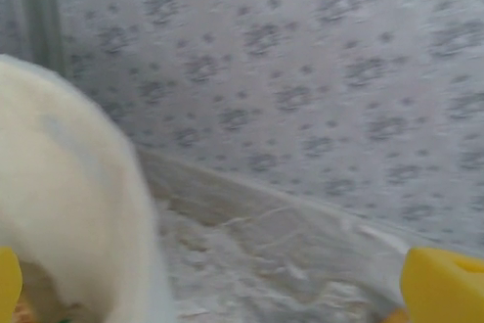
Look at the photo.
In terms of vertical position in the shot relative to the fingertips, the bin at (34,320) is further down.
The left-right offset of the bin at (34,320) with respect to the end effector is 6 inches to the left.
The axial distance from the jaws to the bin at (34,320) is 7 inches.
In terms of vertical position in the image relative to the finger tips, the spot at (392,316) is further down.
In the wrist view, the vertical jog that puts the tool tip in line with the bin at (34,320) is 10 inches down.
